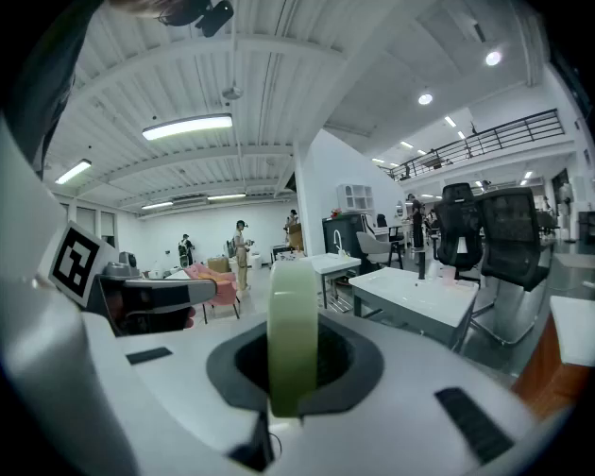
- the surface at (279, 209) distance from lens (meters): 5.50
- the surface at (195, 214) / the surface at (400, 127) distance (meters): 9.22
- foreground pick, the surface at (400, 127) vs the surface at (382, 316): surface at (382, 316)
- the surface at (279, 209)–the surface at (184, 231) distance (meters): 3.69
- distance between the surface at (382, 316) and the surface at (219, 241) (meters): 5.31
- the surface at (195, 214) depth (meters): 4.58
